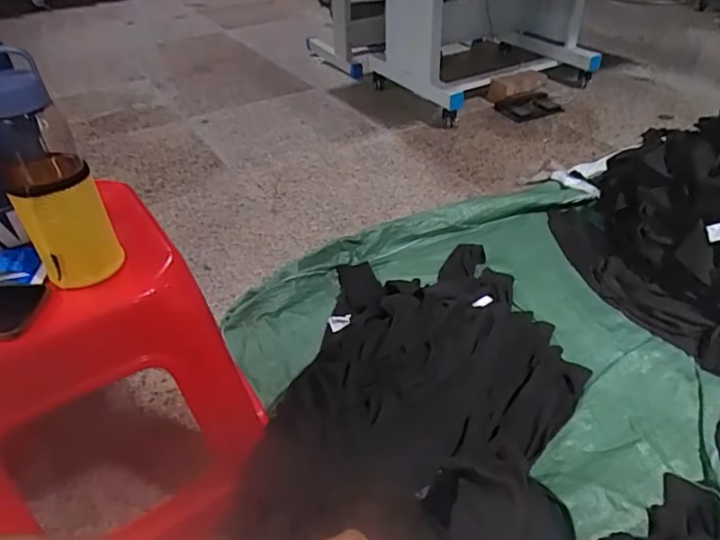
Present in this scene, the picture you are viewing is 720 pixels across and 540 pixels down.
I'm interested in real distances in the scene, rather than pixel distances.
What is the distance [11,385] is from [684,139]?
4.414ft

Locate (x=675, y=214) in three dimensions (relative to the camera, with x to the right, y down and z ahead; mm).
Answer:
(698, -122, 1136)

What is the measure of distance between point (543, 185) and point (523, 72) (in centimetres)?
80.7

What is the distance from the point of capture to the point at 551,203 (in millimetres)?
1454

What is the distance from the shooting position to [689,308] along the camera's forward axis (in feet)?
3.56

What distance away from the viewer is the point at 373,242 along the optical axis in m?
1.31

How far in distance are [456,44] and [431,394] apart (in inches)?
72.43

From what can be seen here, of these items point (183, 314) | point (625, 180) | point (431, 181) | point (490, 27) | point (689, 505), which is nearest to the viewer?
point (183, 314)

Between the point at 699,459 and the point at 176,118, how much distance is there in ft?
5.73

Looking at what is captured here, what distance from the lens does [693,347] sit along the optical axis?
1.06m

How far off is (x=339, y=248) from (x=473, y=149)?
0.76m

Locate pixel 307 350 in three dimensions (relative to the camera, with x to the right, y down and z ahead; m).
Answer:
(-0.112, 0.174, 1.137)

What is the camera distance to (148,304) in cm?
58.4

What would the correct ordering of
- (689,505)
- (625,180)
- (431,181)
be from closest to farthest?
(689,505) < (625,180) < (431,181)

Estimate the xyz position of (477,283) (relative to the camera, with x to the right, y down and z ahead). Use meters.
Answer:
(0.281, 0.033, 1.243)

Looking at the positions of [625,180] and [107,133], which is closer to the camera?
[625,180]

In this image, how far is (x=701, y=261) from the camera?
1.07 meters

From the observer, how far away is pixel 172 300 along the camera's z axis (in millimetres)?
597

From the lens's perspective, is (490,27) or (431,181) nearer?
(431,181)

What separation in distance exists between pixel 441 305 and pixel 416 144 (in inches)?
37.95

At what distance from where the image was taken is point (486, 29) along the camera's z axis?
7.252 ft

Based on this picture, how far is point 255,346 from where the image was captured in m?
1.11

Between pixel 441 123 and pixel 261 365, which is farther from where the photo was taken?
pixel 441 123
